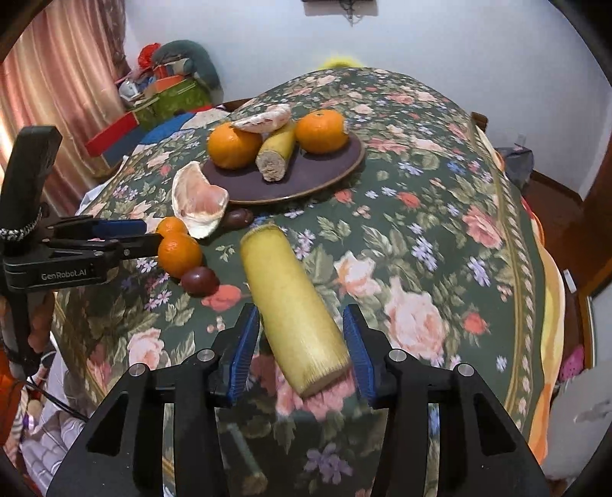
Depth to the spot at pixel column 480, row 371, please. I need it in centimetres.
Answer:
11.1
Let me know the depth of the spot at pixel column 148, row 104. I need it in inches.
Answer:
44.2
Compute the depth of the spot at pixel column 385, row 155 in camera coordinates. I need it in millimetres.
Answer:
249
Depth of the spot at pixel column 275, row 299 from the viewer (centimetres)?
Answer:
11.8
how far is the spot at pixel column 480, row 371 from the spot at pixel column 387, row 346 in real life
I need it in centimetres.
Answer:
10.6
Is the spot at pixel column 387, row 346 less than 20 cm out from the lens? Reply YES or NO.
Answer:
YES
